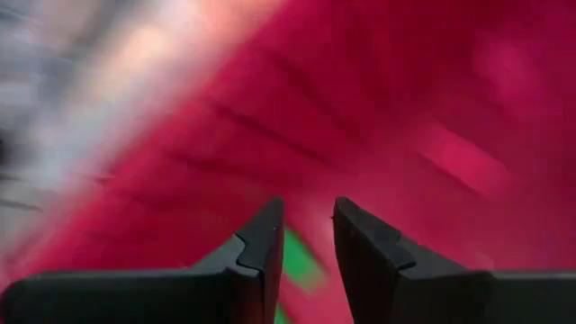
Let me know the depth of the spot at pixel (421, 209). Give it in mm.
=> 262 millimetres
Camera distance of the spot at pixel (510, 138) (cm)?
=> 23.9 centimetres
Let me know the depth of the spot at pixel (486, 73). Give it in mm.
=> 246 millimetres
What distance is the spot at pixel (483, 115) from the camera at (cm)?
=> 24.8 centimetres
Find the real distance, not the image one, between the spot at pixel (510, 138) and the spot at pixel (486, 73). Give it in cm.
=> 5.8 centimetres
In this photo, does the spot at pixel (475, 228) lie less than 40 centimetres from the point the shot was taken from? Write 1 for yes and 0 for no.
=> 1
